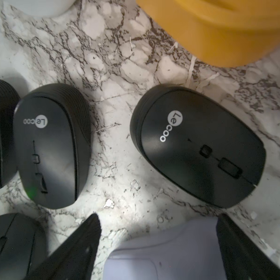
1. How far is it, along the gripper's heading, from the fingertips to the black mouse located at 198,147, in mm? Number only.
20
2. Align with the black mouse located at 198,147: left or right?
right
